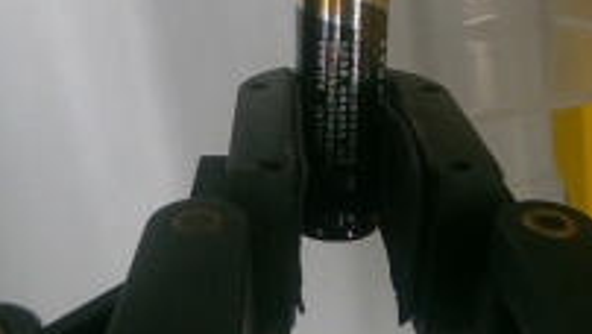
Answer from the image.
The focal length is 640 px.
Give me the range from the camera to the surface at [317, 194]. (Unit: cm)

About 9.5 cm.

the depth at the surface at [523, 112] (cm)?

It's about 24.0 cm away.

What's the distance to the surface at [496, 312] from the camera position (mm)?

74 mm from the camera.

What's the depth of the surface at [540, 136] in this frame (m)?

Depth: 0.244 m.

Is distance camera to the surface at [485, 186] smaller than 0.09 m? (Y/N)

Y.

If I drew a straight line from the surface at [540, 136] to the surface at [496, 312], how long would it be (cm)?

Best guess: 18.6 cm.

